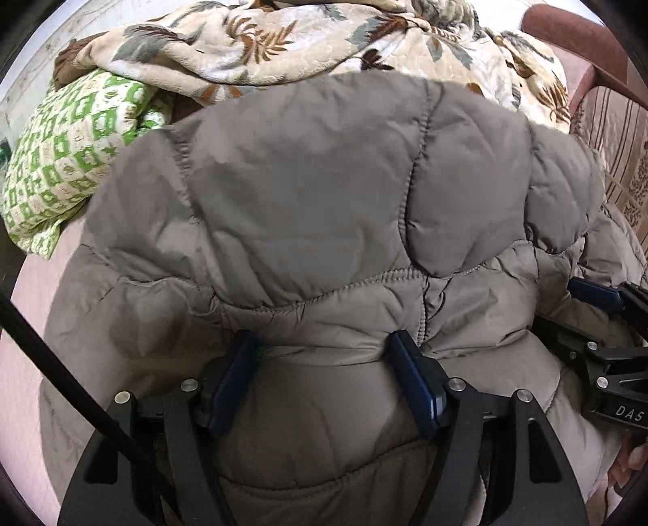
For the spot at pixel x=253, y=321 and the spot at pixel x=225, y=393, whose distance to the camera is larger? -> The spot at pixel x=253, y=321
Do you think the spot at pixel x=169, y=149 or the spot at pixel x=224, y=79 is closer to the camera? -> The spot at pixel x=169, y=149
How far back is the spot at pixel x=329, y=201 relative to the spot at pixel x=463, y=387, as seen by the camera? Use inches. No need to be exact. -> About 1 inch
